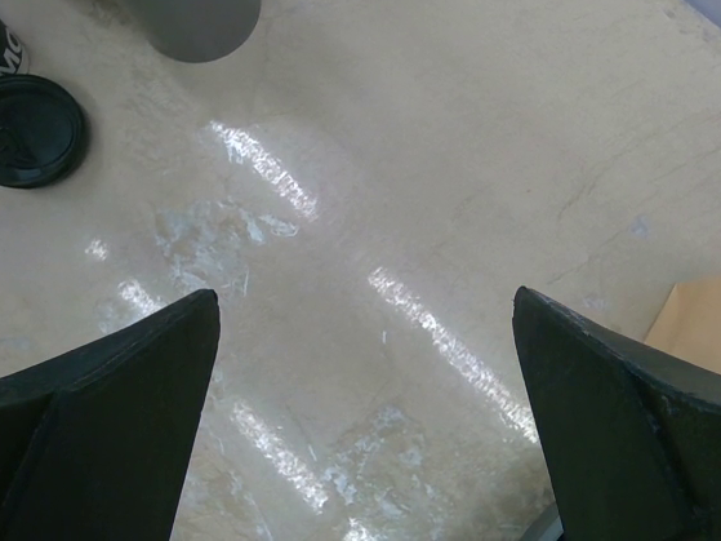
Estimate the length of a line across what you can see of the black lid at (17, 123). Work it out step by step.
Actual size ≈ 8.9 cm
Endpoints: (17, 75), (17, 186)
Apparent size = 186 - 75 = 111 px
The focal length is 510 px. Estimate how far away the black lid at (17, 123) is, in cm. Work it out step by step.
Distance = focal length * actual size / apparent size = 510 * 8.9 / 111 = 40.9 cm
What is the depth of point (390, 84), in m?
0.419
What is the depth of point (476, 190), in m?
0.402
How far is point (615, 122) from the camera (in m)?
0.408
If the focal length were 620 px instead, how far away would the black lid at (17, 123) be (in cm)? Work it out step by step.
Distance = focal length * actual size / apparent size = 620 * 8.9 / 111 = 49.7 cm
